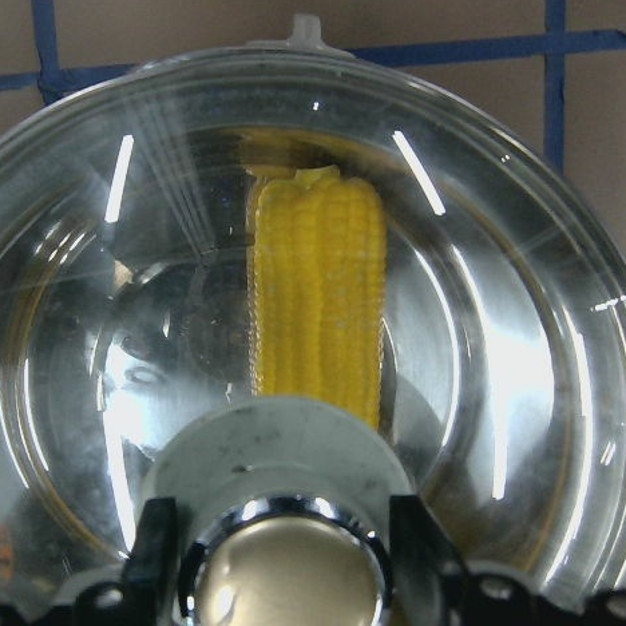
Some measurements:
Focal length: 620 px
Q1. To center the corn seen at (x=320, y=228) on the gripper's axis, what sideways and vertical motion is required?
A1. 1.6 cm right, 7.9 cm up

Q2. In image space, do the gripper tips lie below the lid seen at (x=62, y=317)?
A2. yes

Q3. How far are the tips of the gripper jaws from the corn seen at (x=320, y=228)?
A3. 9.7 cm

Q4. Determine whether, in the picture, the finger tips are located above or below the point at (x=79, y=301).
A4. below

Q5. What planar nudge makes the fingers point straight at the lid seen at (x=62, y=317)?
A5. 8.1 cm left, 4.5 cm up

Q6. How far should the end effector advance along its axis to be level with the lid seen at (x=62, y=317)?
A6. 8.8 cm

